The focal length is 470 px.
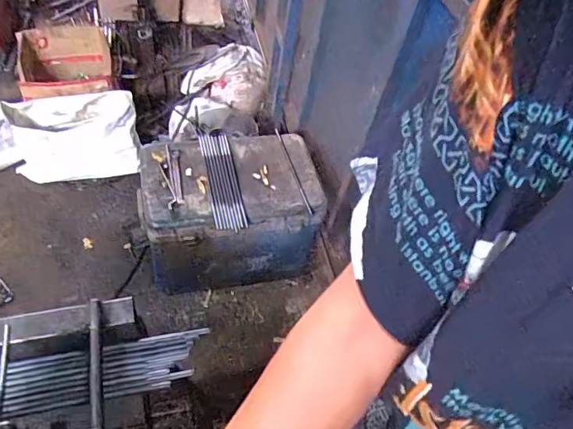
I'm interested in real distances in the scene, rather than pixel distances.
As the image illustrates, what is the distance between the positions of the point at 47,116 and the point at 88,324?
1218 mm

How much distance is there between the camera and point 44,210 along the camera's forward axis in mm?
1647

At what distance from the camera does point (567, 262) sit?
208 mm

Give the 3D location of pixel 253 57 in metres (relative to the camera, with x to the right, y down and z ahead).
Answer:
(-0.144, -0.676, 2.009)

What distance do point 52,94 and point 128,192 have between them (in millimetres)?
425

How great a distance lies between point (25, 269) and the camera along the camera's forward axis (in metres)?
1.493

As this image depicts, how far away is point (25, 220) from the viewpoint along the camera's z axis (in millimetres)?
1632

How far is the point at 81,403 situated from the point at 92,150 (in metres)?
1.107

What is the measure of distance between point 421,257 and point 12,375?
608 mm

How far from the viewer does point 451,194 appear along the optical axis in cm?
26.0

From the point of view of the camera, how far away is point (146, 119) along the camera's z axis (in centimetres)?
193.7

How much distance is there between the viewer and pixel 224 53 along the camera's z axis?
196.1 cm

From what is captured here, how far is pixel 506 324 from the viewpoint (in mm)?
239

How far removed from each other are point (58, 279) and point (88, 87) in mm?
696

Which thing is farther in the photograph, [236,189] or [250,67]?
[250,67]

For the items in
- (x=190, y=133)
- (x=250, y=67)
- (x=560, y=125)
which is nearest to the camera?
(x=560, y=125)

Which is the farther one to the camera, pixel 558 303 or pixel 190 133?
pixel 190 133

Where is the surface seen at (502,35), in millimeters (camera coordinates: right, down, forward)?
(99, -82, 217)

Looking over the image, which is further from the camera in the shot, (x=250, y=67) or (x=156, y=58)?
(x=156, y=58)

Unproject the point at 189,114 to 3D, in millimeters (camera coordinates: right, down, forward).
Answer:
(-355, -367, 1701)

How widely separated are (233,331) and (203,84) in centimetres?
97.6

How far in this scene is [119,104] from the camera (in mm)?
1645

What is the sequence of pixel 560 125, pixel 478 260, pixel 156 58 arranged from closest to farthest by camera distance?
1. pixel 560 125
2. pixel 478 260
3. pixel 156 58
